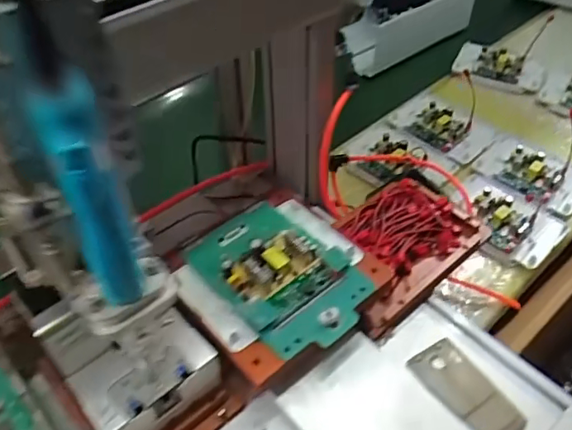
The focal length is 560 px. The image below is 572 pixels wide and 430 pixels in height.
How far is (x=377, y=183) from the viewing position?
3.247 feet

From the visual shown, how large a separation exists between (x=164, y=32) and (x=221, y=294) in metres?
0.27

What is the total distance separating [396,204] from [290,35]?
0.27m

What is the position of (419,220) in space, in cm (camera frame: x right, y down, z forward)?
(16.6, 0.7, 69.6)

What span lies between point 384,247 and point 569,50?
29.33 inches

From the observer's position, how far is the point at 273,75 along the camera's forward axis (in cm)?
66.6

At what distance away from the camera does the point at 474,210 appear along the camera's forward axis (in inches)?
35.29

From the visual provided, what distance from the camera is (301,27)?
1.768ft

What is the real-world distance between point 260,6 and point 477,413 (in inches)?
17.63

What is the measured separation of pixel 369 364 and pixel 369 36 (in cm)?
74.3

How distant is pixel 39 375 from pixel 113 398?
0.15m

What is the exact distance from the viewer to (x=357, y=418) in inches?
22.20

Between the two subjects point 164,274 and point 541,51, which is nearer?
point 164,274

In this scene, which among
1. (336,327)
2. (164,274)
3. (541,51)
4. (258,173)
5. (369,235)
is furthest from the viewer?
(541,51)

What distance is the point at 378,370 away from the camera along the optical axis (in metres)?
0.59

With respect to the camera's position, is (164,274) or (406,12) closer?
(164,274)

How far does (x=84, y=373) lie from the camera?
51.6 centimetres

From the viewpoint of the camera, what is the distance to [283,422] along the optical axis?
56.4 cm

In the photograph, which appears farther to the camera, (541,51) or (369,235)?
(541,51)

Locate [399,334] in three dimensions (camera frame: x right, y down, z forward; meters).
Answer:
(0.127, 0.133, 0.626)

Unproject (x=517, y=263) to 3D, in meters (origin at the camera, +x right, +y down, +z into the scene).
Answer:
(0.351, 0.073, 0.850)

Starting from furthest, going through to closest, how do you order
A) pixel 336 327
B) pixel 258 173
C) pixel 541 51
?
pixel 541 51 → pixel 258 173 → pixel 336 327

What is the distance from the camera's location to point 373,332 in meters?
0.62
